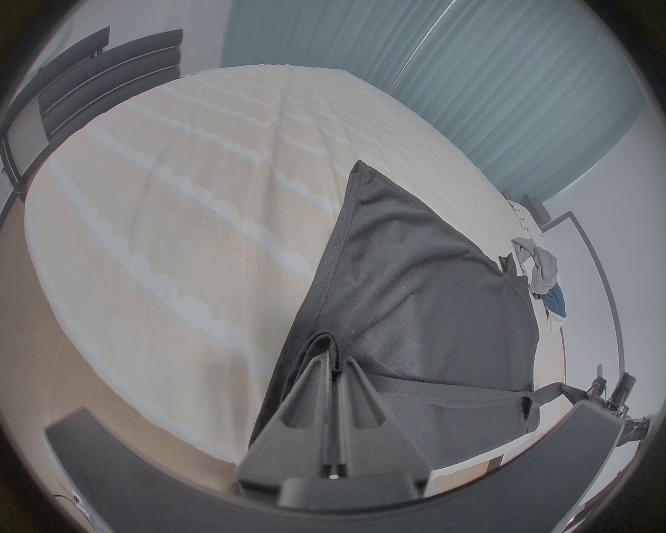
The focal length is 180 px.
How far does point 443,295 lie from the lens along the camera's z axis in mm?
187

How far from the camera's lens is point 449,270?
0.21 m

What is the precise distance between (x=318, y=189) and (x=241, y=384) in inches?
7.28

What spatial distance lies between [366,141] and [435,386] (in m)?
0.38

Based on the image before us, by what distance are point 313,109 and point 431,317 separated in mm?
398

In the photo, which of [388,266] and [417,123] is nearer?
[388,266]

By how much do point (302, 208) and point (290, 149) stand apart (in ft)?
0.32

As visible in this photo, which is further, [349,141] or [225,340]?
[349,141]

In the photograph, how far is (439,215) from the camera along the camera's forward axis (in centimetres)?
27.6

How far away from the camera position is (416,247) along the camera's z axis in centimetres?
19.3

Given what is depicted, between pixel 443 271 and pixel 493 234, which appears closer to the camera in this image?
pixel 443 271

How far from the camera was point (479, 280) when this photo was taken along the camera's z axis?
0.24 m

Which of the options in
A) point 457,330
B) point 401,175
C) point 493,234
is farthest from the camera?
point 493,234

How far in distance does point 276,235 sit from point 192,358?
0.11 metres

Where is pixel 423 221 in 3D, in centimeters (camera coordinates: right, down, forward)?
(12.4, -6.1, 22.3)

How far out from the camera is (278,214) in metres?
0.15

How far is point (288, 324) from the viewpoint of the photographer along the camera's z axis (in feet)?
0.40

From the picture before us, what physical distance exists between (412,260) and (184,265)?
0.667 ft

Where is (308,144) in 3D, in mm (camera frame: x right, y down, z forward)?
(-31, -165, 214)

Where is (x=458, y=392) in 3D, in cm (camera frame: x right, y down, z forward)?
(14.0, 13.9, 14.7)

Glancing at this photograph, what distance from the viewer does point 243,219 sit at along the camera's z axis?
0.14 metres

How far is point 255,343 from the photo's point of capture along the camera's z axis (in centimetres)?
10.5

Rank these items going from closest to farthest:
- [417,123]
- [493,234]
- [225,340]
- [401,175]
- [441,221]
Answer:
[225,340], [441,221], [401,175], [493,234], [417,123]
